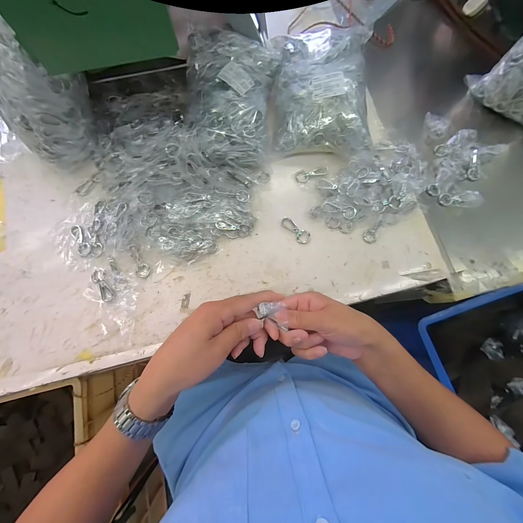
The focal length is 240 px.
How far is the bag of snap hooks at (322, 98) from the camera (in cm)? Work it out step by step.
Edge pixels: (328, 27), (328, 152)
True size ≈ 21.7 cm
Apparent size = 152 - 27 = 125 px
Distance = focal length * true size / apparent size = 240 * 21.7 / 125 = 41.7 cm
